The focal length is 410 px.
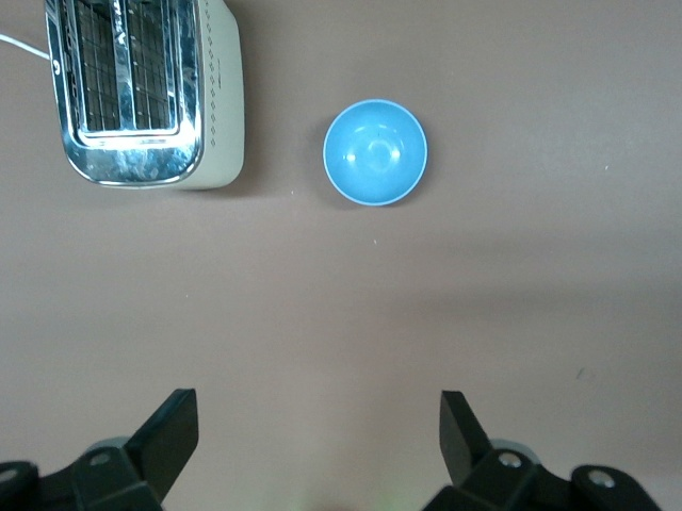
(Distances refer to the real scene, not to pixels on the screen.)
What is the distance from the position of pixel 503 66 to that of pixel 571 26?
0.324 feet

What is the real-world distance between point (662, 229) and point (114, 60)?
72.9cm

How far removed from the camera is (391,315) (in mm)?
614

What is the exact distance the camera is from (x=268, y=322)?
62.4 centimetres

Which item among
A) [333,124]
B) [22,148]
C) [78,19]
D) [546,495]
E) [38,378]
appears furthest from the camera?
[38,378]

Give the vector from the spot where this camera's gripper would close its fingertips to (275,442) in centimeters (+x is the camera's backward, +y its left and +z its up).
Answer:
(-49.0, 9.9, -22.8)

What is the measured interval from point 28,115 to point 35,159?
0.202 feet

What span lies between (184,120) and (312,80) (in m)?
0.216

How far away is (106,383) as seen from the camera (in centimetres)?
65.1

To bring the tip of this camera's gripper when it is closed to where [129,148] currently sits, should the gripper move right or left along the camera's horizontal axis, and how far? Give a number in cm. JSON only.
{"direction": "left", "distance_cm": 21.3}

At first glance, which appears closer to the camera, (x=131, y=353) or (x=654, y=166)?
(x=654, y=166)

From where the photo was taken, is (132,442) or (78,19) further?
(78,19)

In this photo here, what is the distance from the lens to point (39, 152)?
599mm

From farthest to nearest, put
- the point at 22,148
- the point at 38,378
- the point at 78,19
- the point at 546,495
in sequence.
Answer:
the point at 38,378 → the point at 22,148 → the point at 78,19 → the point at 546,495

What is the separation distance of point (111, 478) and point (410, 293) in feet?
1.752

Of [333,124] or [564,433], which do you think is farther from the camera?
[564,433]

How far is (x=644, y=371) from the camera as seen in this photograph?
612mm

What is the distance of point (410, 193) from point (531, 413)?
38.5 cm

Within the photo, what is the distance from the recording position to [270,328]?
0.626m

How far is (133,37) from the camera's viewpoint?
42.0cm

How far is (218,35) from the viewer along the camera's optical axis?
0.462 meters

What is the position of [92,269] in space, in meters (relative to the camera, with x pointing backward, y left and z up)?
(-0.623, 0.383, -0.015)

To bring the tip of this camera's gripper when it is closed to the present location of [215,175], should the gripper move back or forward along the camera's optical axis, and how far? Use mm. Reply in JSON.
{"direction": "forward", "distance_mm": 339}

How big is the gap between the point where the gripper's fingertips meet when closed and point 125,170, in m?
0.379

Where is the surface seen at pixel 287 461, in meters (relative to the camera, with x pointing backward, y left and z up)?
(-0.659, 0.092, -0.323)

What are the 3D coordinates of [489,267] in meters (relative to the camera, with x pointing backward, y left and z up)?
(-0.596, -0.210, -0.011)

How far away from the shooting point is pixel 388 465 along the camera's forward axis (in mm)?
654
